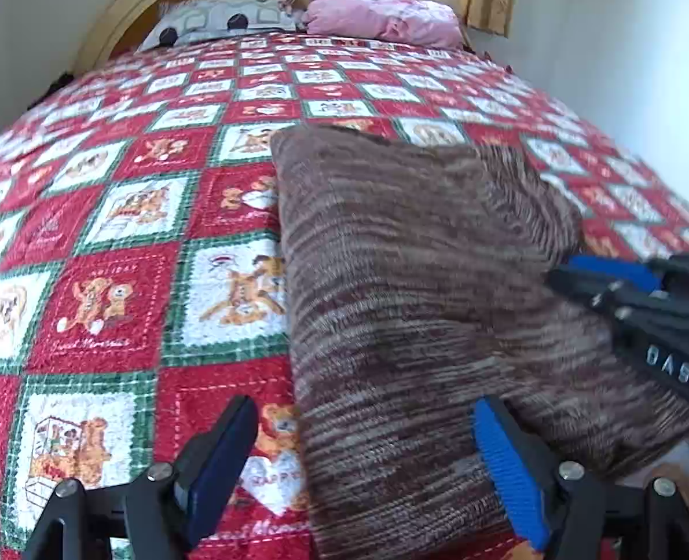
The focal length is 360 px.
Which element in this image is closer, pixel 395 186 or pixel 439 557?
pixel 439 557

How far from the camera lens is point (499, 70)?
3.094 feet

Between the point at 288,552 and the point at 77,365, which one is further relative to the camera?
the point at 77,365

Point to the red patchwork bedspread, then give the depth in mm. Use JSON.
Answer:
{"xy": [102, 293], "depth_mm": 185}

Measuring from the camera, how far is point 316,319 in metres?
0.136

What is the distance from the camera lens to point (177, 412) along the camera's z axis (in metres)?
0.140

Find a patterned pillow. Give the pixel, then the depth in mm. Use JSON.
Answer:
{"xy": [229, 19], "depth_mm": 1007}

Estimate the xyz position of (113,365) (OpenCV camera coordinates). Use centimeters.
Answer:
(-12.1, 4.2, 15.3)

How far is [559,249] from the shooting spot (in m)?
0.180

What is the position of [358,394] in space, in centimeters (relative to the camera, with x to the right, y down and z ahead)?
(0.4, 3.9, 11.6)

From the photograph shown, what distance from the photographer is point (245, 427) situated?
0.310ft

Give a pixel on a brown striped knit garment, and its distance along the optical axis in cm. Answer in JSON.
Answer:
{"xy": [421, 311], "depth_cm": 13.7}

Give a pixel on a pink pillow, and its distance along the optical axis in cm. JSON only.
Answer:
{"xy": [386, 16], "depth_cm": 101.1}

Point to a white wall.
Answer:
(634,10)

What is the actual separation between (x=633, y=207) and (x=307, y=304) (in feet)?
1.523

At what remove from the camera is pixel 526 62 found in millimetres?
1555

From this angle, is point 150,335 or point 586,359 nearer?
point 586,359

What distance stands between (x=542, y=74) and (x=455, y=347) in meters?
2.252

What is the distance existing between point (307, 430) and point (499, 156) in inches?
8.98

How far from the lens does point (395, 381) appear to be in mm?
119

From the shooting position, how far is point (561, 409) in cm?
11.2

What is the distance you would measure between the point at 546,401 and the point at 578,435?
2.0 centimetres
